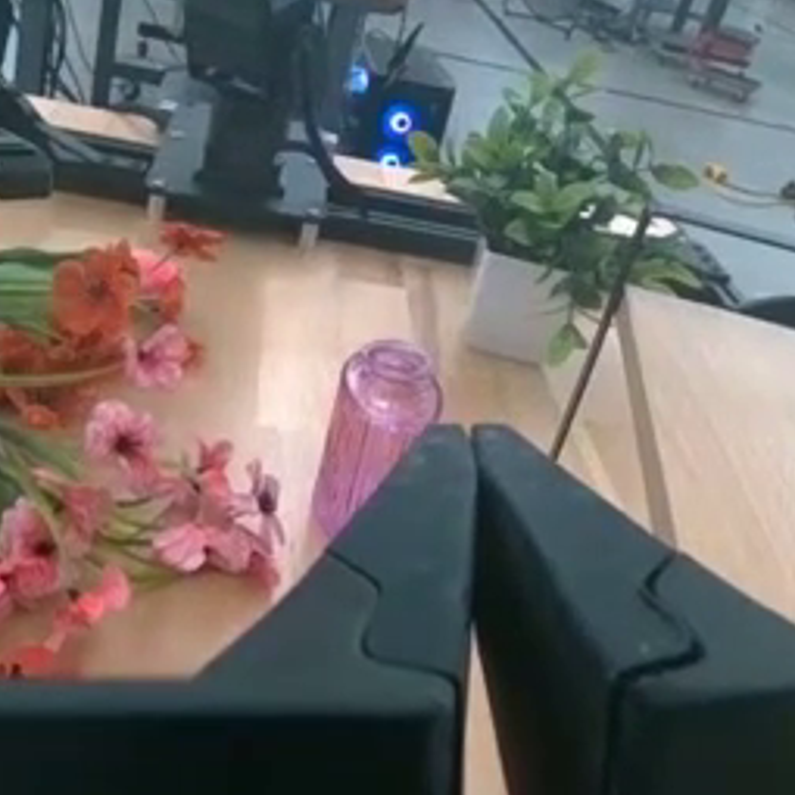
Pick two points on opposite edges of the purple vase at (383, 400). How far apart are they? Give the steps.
Actual size ≈ 7.3 cm
Edges: (316, 480), (422, 354)
Size in pixels = √((422 − 316)² + (480 − 354)²) = 165 px
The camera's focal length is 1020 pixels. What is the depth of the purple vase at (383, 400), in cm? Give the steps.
Distance from the camera = focal length × actual size / size in pixels = 1020 × 7.3 / 165 = 45.1 cm
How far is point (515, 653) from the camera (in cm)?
8.6
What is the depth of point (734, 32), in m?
4.579
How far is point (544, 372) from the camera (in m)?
0.622
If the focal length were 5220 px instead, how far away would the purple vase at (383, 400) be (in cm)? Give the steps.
Distance from the camera = focal length × actual size / size in pixels = 5220 × 7.3 / 165 = 230.9 cm
